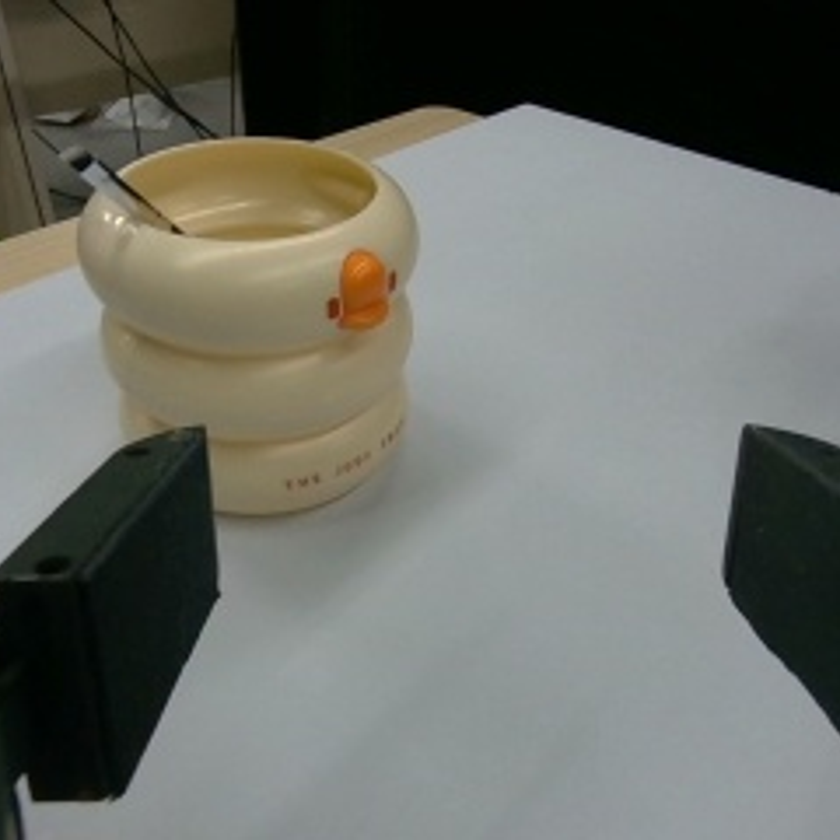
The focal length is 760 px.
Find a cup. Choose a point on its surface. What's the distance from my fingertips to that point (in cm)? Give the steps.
Where the fingertips would meet: pixel (477, 471), depth ≈ 11.4 cm
Cup: pixel (253, 323), depth ≈ 20.3 cm
Ahead = object depth - fingertip depth = 20.3 - 11.4 = 8.9 cm
Right of the fingertips ≈ -5.2 cm
Down from the fingertips ≈ -3.3 cm
Total distance = sqrt(ahead^2 + right^2 + down^2) = sqrt(8.9^2 + (-5.2)^2 + (-3.3)^2) = 10.8 cm
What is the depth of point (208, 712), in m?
0.199
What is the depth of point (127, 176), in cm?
23.3
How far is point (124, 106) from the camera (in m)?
2.076
